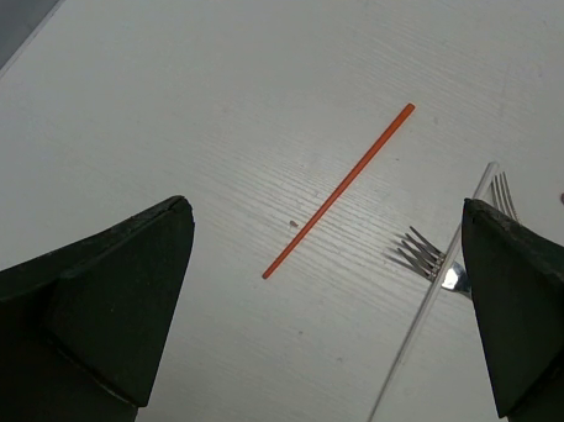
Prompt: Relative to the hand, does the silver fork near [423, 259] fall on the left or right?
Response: Right

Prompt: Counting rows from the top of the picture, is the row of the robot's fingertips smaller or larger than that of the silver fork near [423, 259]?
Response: Smaller

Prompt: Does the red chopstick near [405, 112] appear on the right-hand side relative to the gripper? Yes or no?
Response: Yes

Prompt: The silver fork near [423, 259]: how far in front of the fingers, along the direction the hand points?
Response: Around 9.7cm

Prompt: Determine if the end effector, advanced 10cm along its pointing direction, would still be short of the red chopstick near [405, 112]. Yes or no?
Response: Yes

